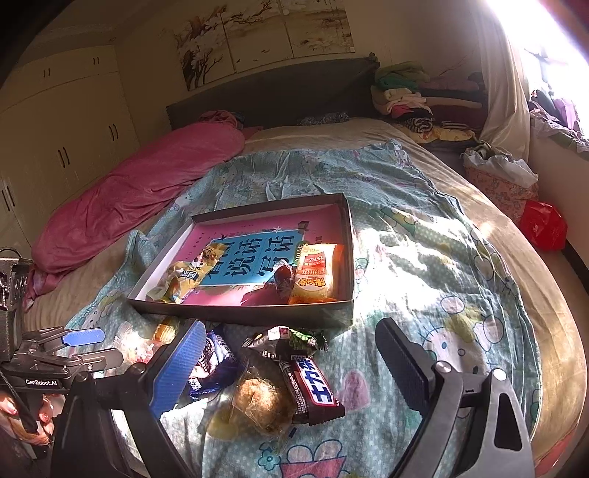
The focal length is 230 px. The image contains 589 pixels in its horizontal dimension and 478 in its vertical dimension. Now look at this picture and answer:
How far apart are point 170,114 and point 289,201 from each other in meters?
2.511

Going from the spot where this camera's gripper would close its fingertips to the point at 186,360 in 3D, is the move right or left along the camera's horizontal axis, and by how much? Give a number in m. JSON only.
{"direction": "left", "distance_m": 0.049}

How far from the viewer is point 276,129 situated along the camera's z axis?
164.1cm

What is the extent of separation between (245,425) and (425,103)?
1863 millimetres

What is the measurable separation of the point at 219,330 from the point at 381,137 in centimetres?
99.3

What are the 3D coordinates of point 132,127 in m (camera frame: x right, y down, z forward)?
(-2.004, -1.639, 1.962)

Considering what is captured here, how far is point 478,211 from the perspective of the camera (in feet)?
0.980

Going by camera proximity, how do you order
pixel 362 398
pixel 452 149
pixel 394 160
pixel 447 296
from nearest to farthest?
pixel 362 398
pixel 447 296
pixel 394 160
pixel 452 149

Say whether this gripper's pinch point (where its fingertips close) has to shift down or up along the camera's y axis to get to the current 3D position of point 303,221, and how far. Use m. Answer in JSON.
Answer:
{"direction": "up", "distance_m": 0.095}

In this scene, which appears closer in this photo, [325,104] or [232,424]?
[232,424]

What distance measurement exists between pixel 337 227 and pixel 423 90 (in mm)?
1661

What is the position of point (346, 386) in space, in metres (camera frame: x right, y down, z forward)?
(0.046, 0.108, 0.164)

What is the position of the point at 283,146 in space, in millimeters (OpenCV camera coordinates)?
(-38, -506, 944)

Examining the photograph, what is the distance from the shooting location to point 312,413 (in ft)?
0.438

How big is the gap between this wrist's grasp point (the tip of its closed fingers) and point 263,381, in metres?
0.080

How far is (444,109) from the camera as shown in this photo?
1.076 meters

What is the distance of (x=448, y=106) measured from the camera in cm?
104.6

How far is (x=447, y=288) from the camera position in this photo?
21.9 cm

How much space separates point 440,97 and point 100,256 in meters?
2.080

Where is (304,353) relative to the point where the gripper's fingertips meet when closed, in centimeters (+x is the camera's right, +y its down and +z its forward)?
(1.0, 4.2, 4.4)

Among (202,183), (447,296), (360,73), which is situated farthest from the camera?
(360,73)

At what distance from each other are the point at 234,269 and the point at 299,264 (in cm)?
10.7

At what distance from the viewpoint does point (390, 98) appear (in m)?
1.212

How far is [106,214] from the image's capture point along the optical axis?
0.543 m

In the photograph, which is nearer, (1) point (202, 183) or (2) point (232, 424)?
(2) point (232, 424)

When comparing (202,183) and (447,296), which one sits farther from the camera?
(202,183)

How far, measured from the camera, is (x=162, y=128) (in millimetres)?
2008
